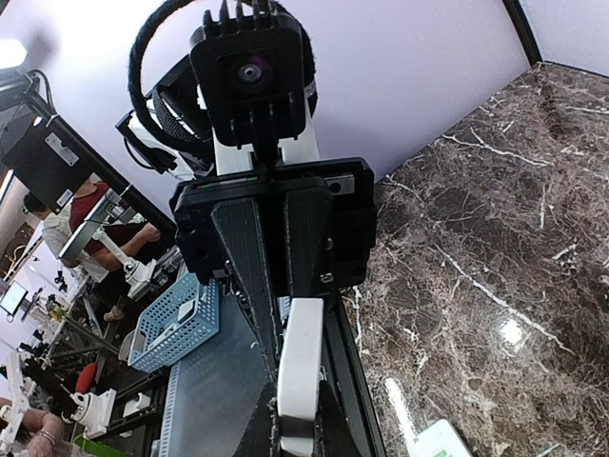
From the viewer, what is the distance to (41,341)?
2395mm

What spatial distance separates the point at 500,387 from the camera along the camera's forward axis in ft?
0.92

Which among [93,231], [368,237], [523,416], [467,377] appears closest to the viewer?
[368,237]

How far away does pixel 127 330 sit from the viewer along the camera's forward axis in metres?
3.24

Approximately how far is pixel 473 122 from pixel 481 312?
44.9cm

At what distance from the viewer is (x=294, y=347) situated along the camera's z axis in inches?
3.39

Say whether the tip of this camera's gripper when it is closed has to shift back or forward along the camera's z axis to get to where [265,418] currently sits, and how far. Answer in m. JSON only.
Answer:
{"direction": "back", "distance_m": 0.022}

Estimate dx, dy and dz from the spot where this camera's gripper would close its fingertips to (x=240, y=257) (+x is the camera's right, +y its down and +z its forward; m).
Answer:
(-0.021, -0.041, 0.028)

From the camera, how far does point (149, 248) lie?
1.36m

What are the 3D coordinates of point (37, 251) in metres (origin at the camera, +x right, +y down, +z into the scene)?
(-3.035, 0.263, 3.004)

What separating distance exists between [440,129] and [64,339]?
11.512 ft

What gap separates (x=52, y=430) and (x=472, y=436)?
1050 mm

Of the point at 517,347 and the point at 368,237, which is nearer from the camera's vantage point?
the point at 368,237

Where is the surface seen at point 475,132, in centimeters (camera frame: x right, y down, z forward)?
(37.3, -20.0, 58.7)

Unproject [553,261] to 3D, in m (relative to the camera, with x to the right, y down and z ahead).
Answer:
(0.328, 0.041, 0.324)

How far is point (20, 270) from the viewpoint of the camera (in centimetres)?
260.6

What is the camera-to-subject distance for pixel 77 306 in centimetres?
299.3

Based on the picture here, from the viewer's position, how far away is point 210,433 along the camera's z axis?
1.664 ft

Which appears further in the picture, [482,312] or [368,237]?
[482,312]

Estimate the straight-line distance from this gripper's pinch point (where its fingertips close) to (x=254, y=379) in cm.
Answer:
50.3

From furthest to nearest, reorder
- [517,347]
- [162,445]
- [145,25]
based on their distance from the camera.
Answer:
[162,445]
[517,347]
[145,25]

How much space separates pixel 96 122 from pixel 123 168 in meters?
0.13

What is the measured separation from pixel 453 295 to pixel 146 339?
2.670 ft

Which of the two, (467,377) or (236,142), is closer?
(236,142)

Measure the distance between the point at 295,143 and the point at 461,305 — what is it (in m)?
0.35

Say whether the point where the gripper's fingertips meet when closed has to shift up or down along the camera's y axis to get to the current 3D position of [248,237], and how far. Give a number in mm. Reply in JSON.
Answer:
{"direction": "up", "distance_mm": 49}

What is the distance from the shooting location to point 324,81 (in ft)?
2.06
